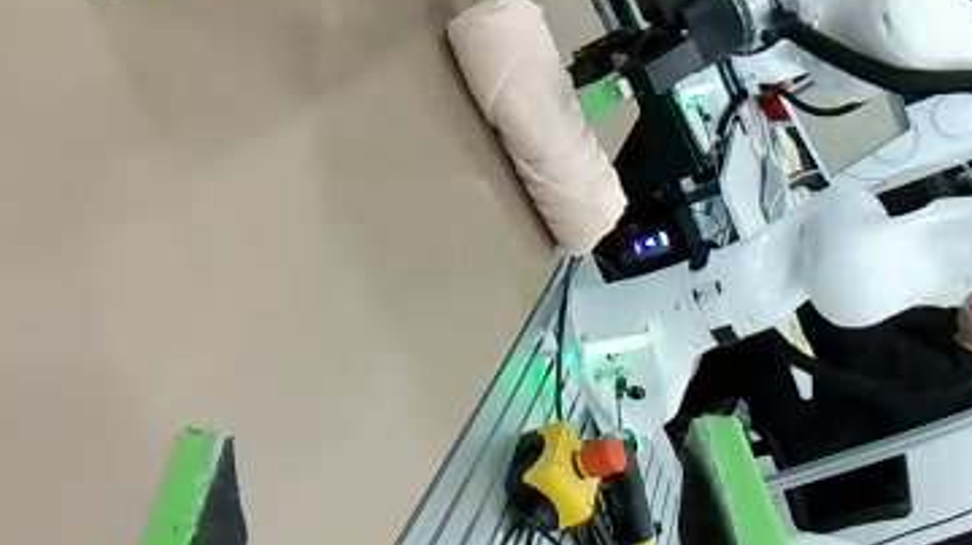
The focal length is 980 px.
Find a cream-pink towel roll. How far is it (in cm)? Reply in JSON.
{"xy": [500, 44], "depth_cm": 74.6}
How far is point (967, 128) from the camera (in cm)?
423.1
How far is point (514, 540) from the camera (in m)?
0.864
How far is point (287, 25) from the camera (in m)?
0.572
